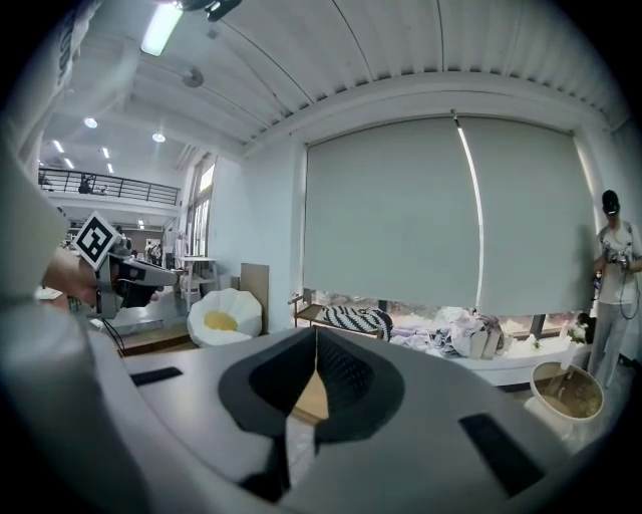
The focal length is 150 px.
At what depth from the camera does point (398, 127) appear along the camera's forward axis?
116.5 centimetres

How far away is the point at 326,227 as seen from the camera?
5.294ft

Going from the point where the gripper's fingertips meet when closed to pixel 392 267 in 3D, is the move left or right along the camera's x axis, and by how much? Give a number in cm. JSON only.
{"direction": "right", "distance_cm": 66.5}

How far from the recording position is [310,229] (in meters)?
1.723

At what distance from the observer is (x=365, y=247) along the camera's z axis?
54.93 inches

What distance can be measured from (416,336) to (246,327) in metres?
1.712

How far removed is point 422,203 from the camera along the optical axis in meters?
1.122

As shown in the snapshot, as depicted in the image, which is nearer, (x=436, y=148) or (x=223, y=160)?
(x=436, y=148)

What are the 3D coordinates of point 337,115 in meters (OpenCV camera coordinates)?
(0.206, -1.503, 1.308)

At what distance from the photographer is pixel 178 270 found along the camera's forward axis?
87.91 inches

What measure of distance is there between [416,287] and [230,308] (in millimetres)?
2105

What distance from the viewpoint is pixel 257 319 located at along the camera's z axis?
5.311ft

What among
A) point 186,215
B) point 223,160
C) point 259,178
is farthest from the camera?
point 186,215

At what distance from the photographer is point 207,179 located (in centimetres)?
370.7

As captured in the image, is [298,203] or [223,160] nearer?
[298,203]

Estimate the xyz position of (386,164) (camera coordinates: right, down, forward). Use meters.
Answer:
(0.654, -0.866, 1.265)

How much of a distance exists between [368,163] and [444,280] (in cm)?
129.6

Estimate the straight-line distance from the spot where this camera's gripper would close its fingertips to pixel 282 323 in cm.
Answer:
179.4

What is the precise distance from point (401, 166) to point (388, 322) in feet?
4.448

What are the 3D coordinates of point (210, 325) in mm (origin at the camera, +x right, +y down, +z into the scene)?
(-1202, 794, 1387)

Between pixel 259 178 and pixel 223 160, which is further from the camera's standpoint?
pixel 223 160

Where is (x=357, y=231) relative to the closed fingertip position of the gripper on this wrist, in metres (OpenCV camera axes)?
(0.385, -0.274, 1.329)

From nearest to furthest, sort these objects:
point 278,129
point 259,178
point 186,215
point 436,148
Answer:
point 436,148
point 278,129
point 259,178
point 186,215

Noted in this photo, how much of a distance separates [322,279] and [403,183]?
1.251m

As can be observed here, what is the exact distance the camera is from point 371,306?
1.469m

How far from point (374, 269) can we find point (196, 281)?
2.331 meters

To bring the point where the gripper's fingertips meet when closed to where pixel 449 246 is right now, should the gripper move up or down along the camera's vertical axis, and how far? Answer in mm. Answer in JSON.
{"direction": "up", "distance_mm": 117}
